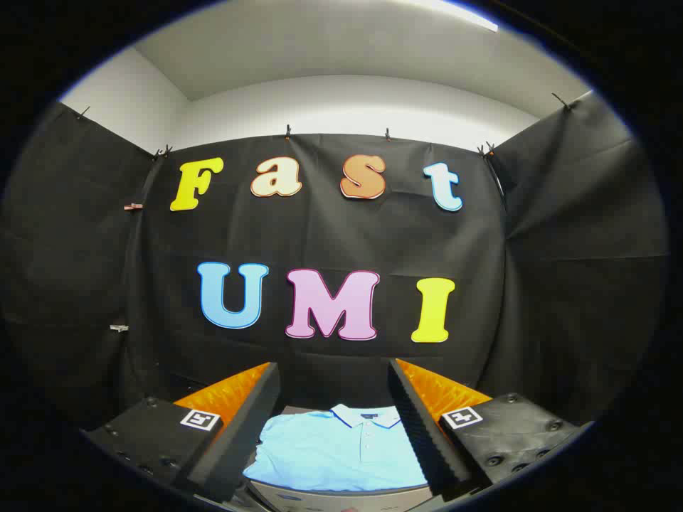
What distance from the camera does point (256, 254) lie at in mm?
842

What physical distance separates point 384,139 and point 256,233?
763 mm

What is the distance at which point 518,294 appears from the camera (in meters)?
0.724

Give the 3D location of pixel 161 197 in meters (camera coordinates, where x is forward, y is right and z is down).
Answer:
(0.897, -0.960, -0.368)

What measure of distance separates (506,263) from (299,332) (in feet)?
3.009

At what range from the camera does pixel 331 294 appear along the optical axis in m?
0.805

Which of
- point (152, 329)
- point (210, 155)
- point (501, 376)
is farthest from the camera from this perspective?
point (210, 155)

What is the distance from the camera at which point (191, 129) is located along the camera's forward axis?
1.027 metres

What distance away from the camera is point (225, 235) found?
858 mm

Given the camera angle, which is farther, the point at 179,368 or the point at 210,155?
the point at 210,155

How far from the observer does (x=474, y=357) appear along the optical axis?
2.408ft

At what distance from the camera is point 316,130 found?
3.215 feet

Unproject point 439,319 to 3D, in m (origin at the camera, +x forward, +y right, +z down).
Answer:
(0.775, 0.369, 0.272)

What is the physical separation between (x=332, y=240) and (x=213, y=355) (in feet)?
2.425

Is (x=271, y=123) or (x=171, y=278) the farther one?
(x=271, y=123)

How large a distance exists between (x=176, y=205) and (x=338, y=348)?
1043 mm

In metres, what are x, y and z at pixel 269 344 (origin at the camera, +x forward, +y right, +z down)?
(0.768, -0.266, 0.379)

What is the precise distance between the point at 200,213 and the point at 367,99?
1163mm

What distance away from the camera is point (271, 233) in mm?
857

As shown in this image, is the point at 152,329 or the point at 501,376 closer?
the point at 501,376

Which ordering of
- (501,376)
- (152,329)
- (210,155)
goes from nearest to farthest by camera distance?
1. (501,376)
2. (152,329)
3. (210,155)

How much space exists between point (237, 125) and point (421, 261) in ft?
4.190

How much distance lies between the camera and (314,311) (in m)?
0.792
